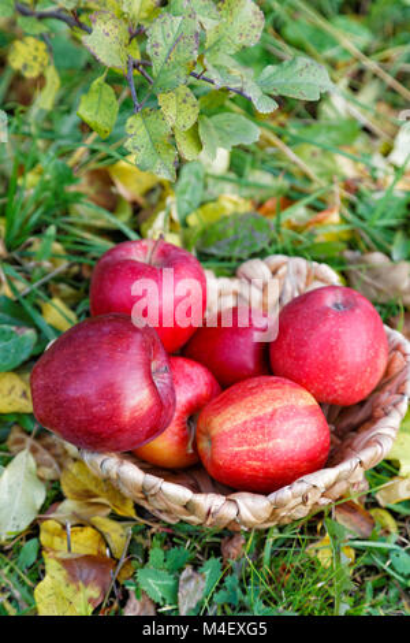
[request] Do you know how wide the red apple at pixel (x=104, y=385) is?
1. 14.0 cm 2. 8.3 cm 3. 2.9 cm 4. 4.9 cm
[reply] 2. 8.3 cm
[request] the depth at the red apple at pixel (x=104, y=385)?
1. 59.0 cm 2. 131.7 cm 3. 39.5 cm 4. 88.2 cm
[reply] 1. 59.0 cm
